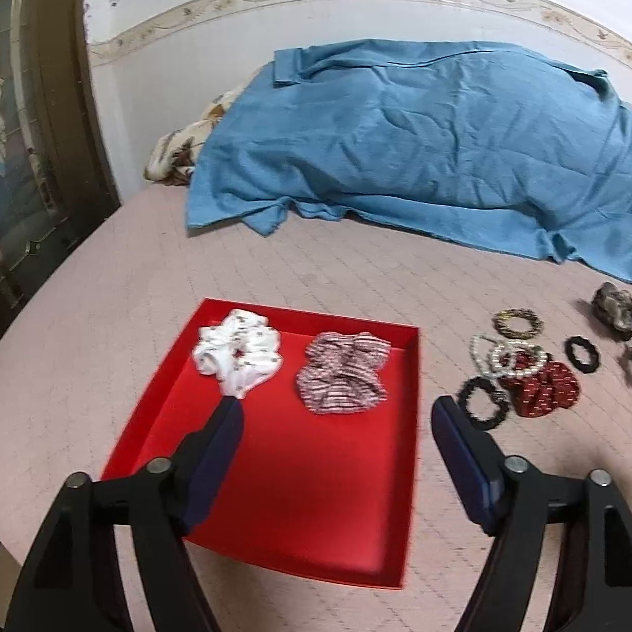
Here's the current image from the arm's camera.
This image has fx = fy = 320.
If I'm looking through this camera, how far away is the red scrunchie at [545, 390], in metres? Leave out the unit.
0.257
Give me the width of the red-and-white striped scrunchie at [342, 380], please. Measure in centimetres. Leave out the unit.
7.0
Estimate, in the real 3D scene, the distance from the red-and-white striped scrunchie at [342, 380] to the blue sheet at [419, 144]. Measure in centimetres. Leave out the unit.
40.4
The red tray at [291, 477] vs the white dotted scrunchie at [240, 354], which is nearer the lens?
red tray
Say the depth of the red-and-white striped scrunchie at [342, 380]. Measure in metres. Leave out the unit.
0.266
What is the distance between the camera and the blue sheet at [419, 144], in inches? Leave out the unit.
17.6
